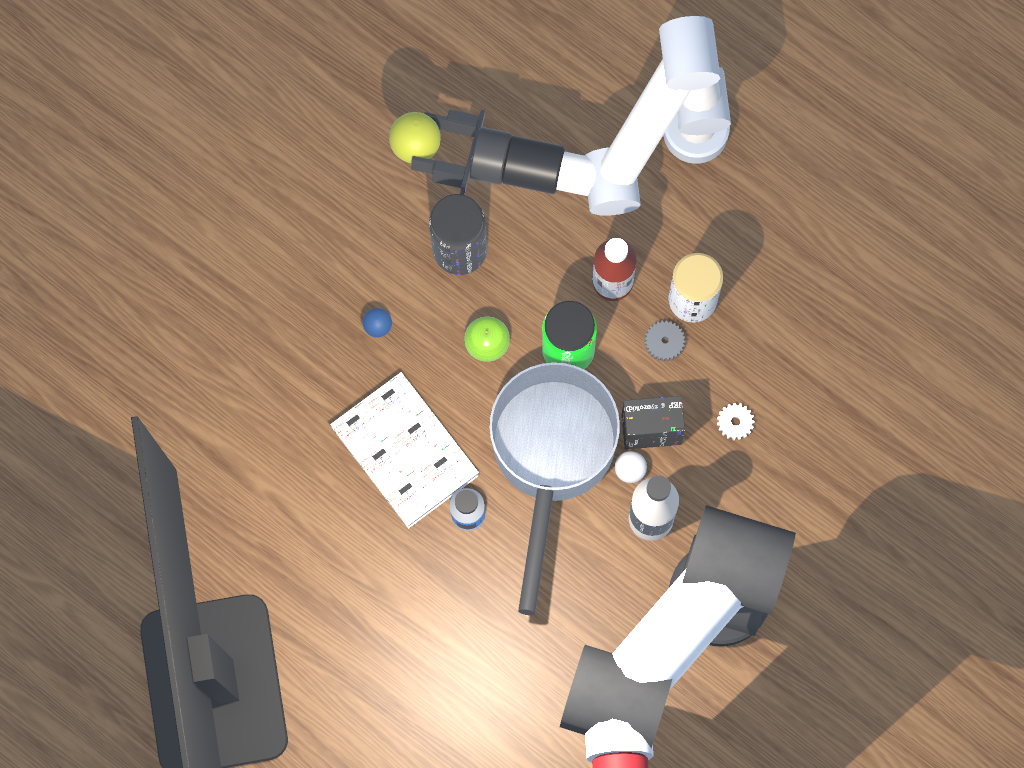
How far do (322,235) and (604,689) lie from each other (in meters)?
0.837

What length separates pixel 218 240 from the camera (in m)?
3.539

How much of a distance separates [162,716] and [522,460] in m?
0.582

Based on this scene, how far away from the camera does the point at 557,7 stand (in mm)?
3609

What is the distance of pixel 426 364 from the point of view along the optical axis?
3498 mm

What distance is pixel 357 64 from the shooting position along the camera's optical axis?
11.788ft

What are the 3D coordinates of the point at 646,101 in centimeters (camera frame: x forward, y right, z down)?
(330.3, 17.2, -36.0)

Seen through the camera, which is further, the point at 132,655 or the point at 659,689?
the point at 132,655

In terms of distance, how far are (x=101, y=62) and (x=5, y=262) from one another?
1.024ft

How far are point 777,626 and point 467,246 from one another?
646 millimetres

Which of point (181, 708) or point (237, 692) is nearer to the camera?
point (181, 708)

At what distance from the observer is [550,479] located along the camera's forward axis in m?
3.458

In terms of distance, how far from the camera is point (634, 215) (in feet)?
11.619

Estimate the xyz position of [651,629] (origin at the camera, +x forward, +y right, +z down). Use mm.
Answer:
(3054, 165, 290)

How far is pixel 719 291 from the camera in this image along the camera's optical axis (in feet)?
11.179

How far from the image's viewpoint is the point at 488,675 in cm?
340.6

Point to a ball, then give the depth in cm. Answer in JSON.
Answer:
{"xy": [630, 467], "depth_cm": 342.2}

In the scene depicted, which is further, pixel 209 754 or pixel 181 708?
pixel 209 754
